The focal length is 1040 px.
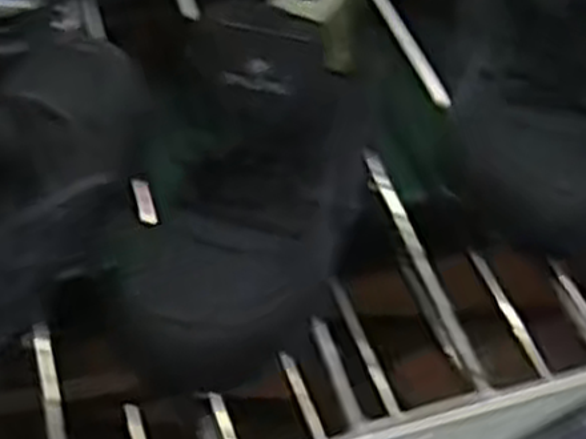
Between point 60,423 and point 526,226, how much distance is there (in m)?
0.268

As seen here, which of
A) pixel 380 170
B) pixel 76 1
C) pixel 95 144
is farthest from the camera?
pixel 76 1

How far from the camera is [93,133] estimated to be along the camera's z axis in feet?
1.883

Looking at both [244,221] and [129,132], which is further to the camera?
[129,132]

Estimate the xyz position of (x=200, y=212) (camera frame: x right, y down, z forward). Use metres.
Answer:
(-0.045, -0.004, 0.511)

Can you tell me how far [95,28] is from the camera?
72.4 centimetres

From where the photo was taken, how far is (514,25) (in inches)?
23.59

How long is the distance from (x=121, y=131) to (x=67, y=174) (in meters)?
0.046

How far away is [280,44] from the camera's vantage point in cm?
51.3

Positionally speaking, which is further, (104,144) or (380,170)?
(380,170)

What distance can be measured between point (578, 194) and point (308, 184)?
15.2 centimetres

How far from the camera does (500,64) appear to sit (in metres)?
0.606

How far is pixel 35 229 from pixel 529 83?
28.8 cm

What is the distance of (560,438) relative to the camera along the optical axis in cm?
34.1

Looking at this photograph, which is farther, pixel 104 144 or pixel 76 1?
pixel 76 1

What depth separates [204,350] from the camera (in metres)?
0.510

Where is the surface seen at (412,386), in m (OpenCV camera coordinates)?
(0.105, 0.146, 0.915)

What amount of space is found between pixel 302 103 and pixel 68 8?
0.271 metres

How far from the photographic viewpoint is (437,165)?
607mm

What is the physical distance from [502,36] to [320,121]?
139mm

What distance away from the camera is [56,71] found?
1.972 feet

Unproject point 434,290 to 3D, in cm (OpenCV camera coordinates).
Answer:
(7.9, 3.9, 57.5)

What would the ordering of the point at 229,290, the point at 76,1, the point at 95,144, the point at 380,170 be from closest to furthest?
the point at 229,290 → the point at 95,144 → the point at 380,170 → the point at 76,1
